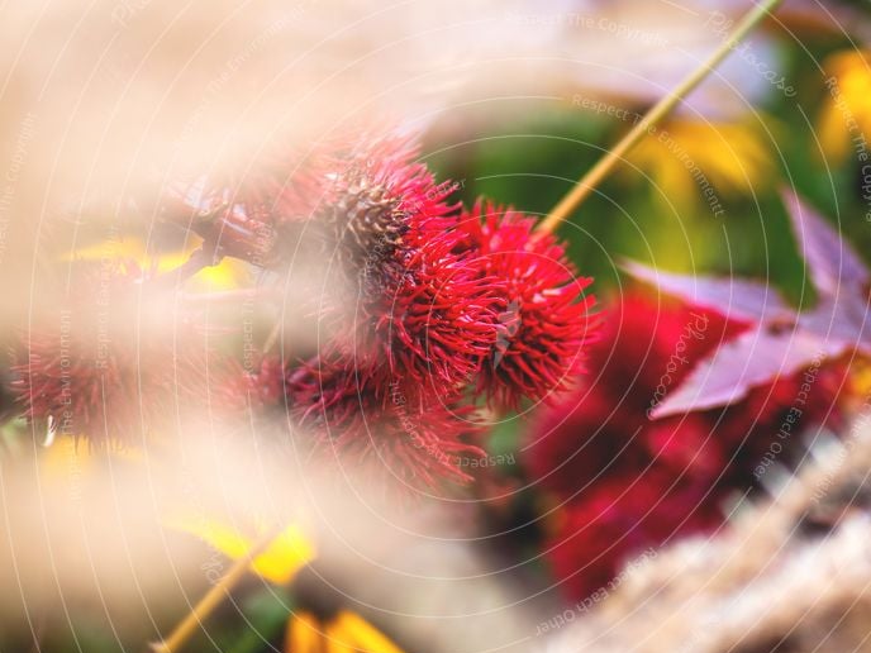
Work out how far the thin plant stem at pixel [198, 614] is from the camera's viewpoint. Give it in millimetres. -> About 347 millimeters
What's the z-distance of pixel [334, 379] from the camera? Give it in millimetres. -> About 316 millimeters
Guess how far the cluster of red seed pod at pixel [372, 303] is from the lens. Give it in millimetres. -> About 311 millimeters
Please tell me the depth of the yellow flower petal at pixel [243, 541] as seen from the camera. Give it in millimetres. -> About 343 millimeters
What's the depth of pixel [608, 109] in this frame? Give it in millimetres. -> About 356 millimeters
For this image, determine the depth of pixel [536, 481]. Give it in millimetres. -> About 351 millimeters
